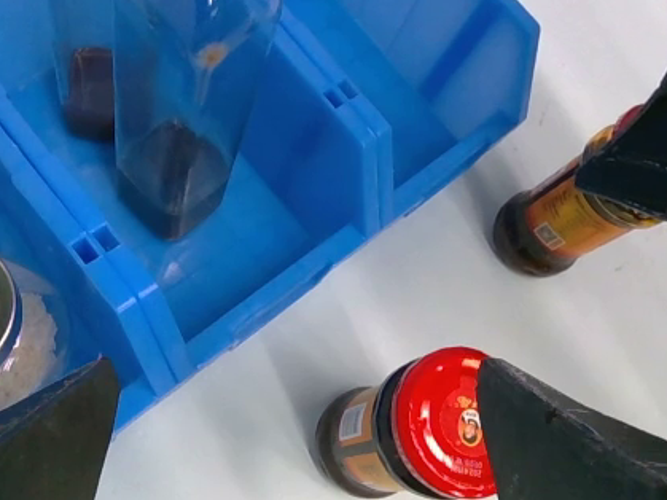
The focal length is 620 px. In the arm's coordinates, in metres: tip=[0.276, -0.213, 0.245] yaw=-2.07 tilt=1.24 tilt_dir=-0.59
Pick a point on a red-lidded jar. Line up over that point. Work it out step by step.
Red-lidded jar: at (403, 435)
Where the gripper would land: (195, 463)
Gap right in the image ≈ 0.073 m
Gap up in the image ≈ 0.001 m
Image right, in the arm's axes = (cos(yaw), sin(yaw)) = (cos(-2.07), sin(-2.07)) = (-0.479, -0.878)
Image up, in the arm's axes = (-sin(yaw), cos(yaw)) = (0.878, -0.479)
Move = gap right * image right + gap up * image up = 0.073 * (-0.479, -0.878) + 0.001 * (0.878, -0.479) = (-0.034, -0.065) m
New position = tip + move = (0.276, -0.213) + (-0.034, -0.065) = (0.242, -0.278) m
Distance to move = sqrt((-0.034)^2 + (-0.065)^2) = 0.073 m
Already lined up (within 0.02 m)? 0.073 >= 0.02, so no
